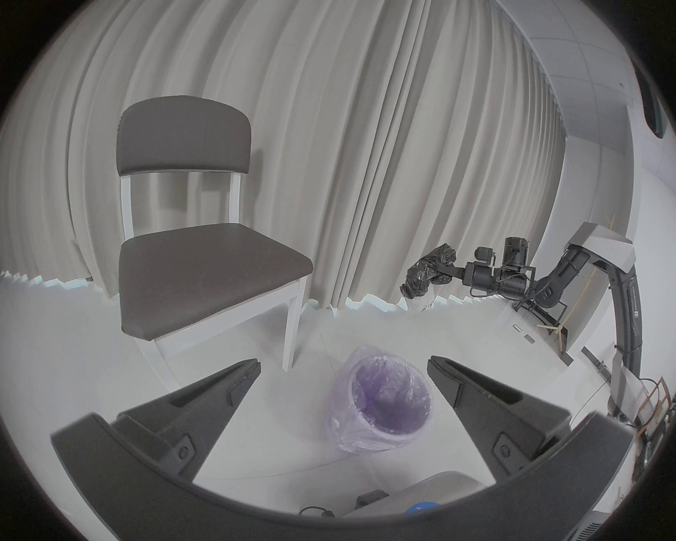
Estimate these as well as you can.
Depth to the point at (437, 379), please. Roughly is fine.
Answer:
Approx. 0.07 m.
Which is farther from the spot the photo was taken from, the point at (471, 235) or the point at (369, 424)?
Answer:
The point at (471, 235).
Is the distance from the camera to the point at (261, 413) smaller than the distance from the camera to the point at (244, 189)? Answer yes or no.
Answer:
Yes.
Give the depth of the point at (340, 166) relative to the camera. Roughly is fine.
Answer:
Approx. 0.70 m.
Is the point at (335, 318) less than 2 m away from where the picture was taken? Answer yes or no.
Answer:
Yes.
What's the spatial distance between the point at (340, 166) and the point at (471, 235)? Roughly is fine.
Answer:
Approx. 1.11 m.
